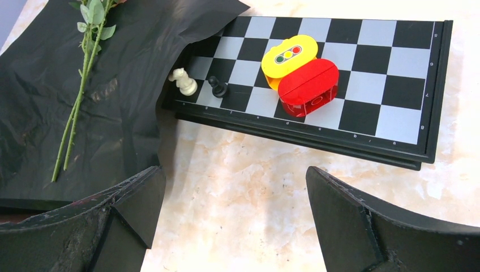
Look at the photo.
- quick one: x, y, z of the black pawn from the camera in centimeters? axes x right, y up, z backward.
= (-2.6, 6.4, -30.7)
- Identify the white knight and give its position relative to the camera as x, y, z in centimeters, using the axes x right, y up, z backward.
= (-7.0, 7.0, -31.5)
